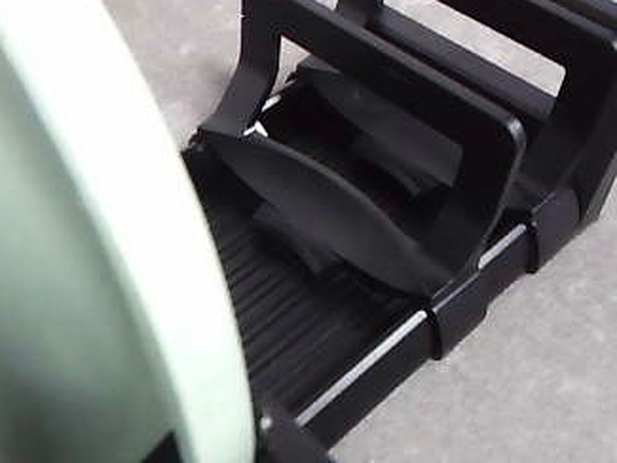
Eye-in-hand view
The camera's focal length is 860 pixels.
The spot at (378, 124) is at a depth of 31.5 cm.
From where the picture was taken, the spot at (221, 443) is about 9.3 cm away.
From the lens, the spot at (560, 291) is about 30.0 cm away.
